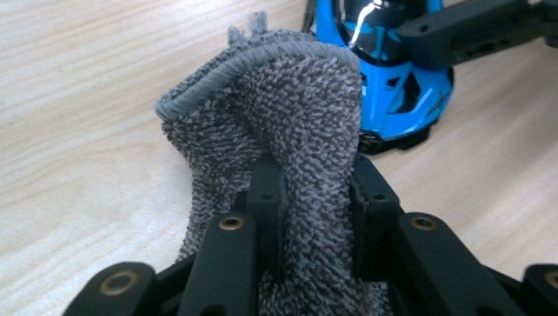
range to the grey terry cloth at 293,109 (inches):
3
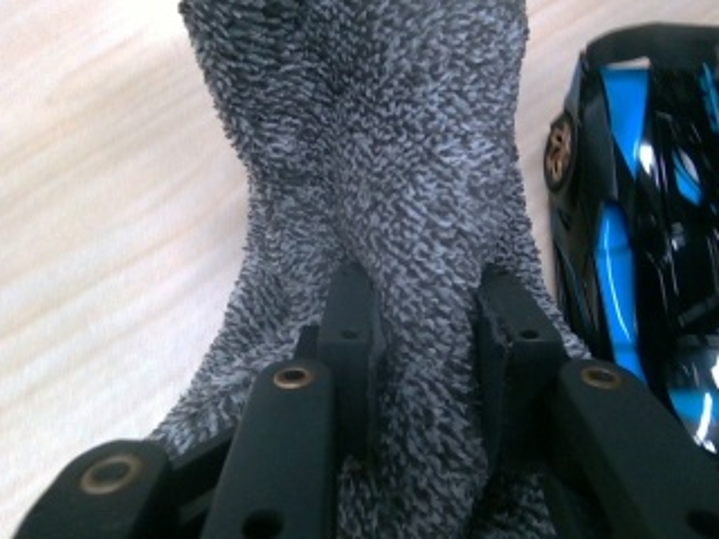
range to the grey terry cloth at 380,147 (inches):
3
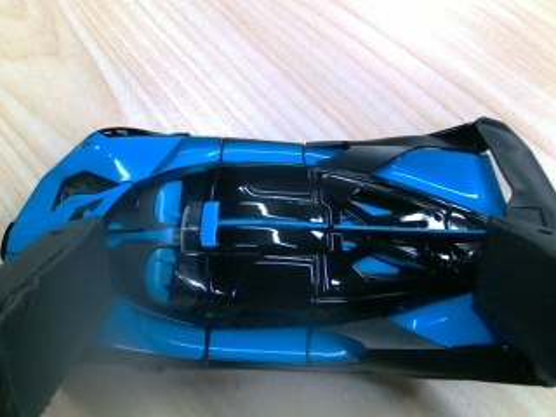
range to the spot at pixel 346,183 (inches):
4
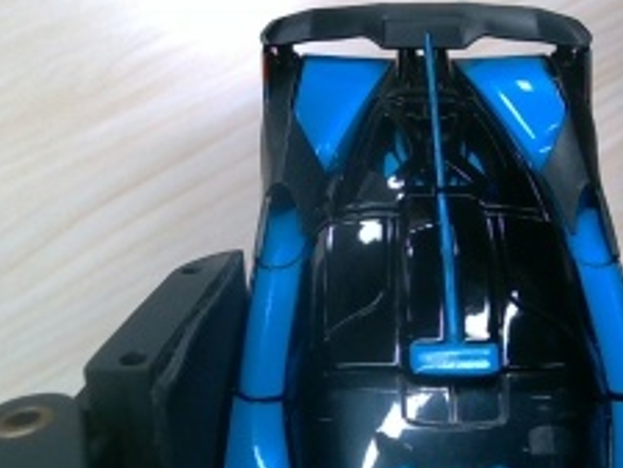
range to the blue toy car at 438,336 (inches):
3
